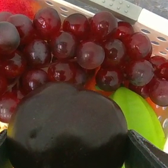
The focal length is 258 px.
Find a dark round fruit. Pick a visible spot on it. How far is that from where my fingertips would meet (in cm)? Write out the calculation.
Where the fingertips would meet: pixel (69, 134), depth ≈ 15.0 cm
Dark round fruit: pixel (68, 122), depth ≈ 11.6 cm
Forward = object depth - fingertip depth = 11.6 - 15.0 = -3.4 cm
Right of the fingertips ≈ 0.0 cm
Down from the fingertips ≈ -0.9 cm
Distance = √(forward² + right² + down²) = √((-3.4)² + 0.0² + (-0.9)²) = 3.5 cm
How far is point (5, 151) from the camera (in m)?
0.12
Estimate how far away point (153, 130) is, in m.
0.19
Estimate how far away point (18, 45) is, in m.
0.17
